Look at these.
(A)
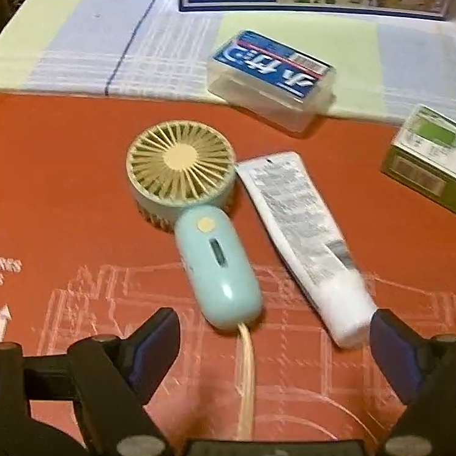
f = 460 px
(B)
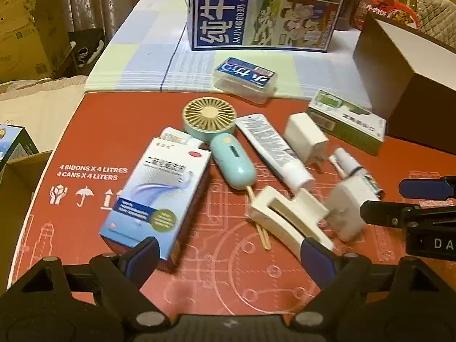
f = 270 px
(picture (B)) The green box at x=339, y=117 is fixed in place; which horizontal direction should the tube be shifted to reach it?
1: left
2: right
2
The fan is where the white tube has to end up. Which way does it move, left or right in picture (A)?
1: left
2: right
1
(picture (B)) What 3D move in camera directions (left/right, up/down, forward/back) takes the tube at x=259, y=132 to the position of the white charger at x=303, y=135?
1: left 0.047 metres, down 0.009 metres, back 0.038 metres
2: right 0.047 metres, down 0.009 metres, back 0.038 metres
2
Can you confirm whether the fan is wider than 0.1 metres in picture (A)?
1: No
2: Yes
1
